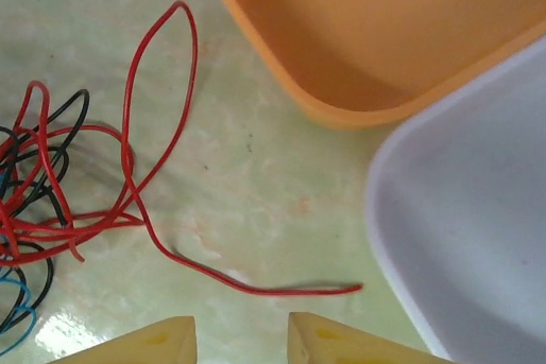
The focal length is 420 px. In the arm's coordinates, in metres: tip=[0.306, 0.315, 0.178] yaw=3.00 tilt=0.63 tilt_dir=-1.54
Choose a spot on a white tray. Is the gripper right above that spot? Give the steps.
White tray: at (487, 236)
Spot straight below the gripper: (276, 282)
Offset right in the image ≈ 0.123 m
Offset up in the image ≈ 0.024 m
Image right, in the arm's axes = (cos(yaw), sin(yaw)) = (cos(3.00), sin(3.00)) = (-0.990, 0.141)
Image up, in the arm's axes = (-sin(yaw), cos(yaw)) = (-0.141, -0.990)
Move = offset right × image right + offset up × image up = 0.123 × (-0.990, 0.141) + 0.024 × (-0.141, -0.990) = (-0.125, -0.006) m
New position = tip + move = (0.306, 0.315) + (-0.125, -0.006) = (0.181, 0.309) m
Length of the move = √((-0.125)² + (-0.006)²) = 0.125 m
Lined up (within 0.02 m)? 0.125 ≥ 0.02, so no
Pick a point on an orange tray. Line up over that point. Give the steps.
Orange tray: at (401, 13)
Spot straight below the gripper: (276, 282)
Offset right in the image ≈ 0.088 m
Offset up in the image ≈ 0.164 m
Image right, in the arm's axes = (cos(yaw), sin(yaw)) = (cos(3.00), sin(3.00)) = (-0.990, 0.141)
Image up, in the arm's axes = (-sin(yaw), cos(yaw)) = (-0.141, -0.990)
Move = offset right × image right + offset up × image up = 0.088 × (-0.990, 0.141) + 0.164 × (-0.141, -0.990) = (-0.110, -0.150) m
New position = tip + move = (0.306, 0.315) + (-0.110, -0.150) = (0.196, 0.165) m
Length of the move = √((-0.110)² + (-0.150)²) = 0.186 m
Lined up already (within 0.02 m)? 0.186 ≥ 0.02, so no
